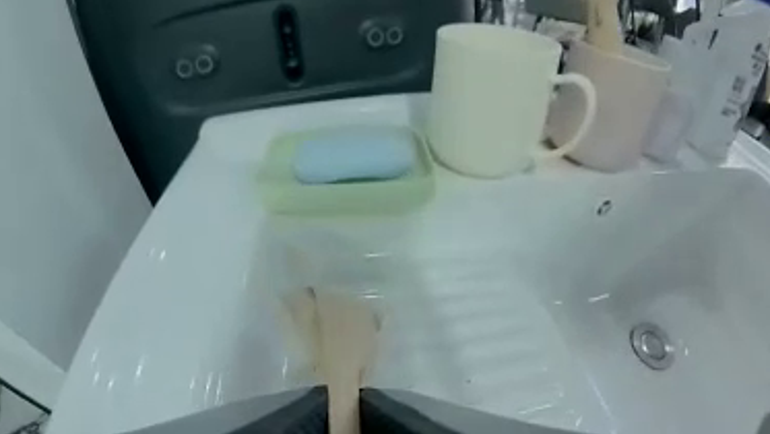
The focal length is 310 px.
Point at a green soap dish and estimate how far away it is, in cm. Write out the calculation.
Location: (283, 193)
Edge pixels: (258, 173), (432, 167)
Size in pixels = sqrt((432 - 258)^2 + (173 - 167)^2) = 174 px
Actual size ≈ 12.0 cm
Depth = focal length * actual size / size in pixels = 310 * 12.0 / 174 = 21.4 cm
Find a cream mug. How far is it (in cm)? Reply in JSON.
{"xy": [494, 75], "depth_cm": 16.3}
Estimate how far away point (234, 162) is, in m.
0.223
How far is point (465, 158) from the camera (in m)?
0.207
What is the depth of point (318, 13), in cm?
31.5
